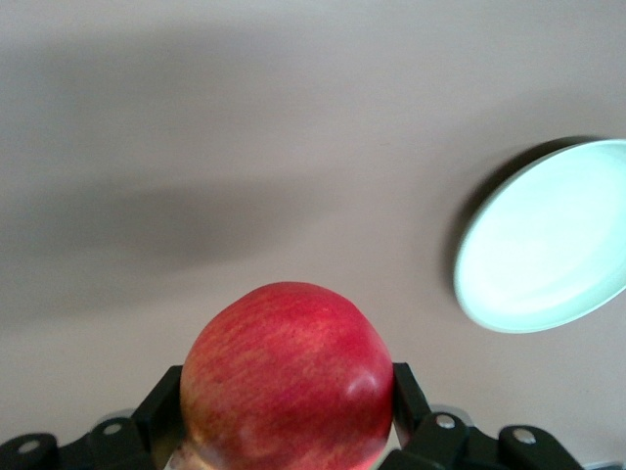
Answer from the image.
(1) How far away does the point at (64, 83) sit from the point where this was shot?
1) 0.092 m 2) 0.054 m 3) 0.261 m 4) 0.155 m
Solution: 3)
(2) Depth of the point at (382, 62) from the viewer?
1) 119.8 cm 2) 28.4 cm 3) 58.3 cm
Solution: 2)
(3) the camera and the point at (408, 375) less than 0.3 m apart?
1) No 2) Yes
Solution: 2)
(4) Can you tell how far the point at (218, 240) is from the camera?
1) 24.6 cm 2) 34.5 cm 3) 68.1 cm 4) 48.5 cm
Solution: 2)
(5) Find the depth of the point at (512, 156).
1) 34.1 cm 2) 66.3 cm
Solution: 1)
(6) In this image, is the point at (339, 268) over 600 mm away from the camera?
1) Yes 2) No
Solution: 2)
